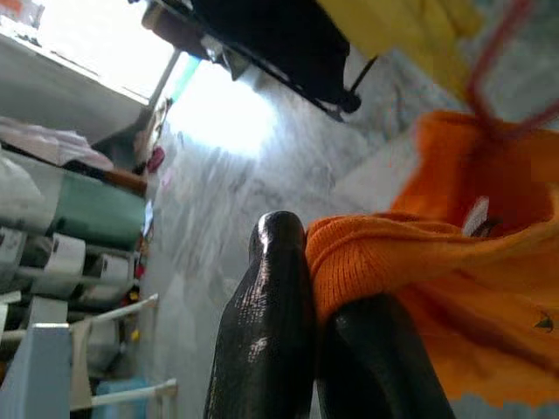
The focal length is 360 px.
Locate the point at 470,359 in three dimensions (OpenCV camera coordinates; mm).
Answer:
(56, 45, 104)

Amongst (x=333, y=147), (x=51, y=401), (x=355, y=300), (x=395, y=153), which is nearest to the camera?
(x=355, y=300)

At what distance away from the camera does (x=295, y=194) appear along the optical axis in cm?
124.3

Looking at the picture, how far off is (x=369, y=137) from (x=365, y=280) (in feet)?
3.476

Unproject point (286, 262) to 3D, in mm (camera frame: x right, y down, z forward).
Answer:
(1, 10, 64)

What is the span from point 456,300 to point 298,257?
0.190 feet

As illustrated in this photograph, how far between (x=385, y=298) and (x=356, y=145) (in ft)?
3.533

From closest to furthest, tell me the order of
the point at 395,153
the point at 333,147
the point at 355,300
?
the point at 355,300 → the point at 395,153 → the point at 333,147

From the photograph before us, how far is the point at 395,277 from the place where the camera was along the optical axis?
6.3cm

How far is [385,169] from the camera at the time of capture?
0.986 m

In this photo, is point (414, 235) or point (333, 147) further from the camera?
point (333, 147)

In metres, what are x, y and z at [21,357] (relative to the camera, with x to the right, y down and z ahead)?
(-0.336, 0.193, 0.449)

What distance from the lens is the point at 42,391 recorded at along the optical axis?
1.291 ft

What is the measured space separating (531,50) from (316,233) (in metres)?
1.022

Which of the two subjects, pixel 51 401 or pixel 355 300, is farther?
pixel 51 401

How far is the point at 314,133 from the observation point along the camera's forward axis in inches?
49.75

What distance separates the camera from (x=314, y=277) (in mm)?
65

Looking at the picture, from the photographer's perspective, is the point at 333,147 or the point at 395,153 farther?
the point at 333,147

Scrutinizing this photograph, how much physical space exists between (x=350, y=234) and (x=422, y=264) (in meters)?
0.015

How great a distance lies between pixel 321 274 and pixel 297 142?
4.223 ft

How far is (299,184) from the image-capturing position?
1.245 meters

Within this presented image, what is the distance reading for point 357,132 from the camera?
3.636 ft

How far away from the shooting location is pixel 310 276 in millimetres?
66
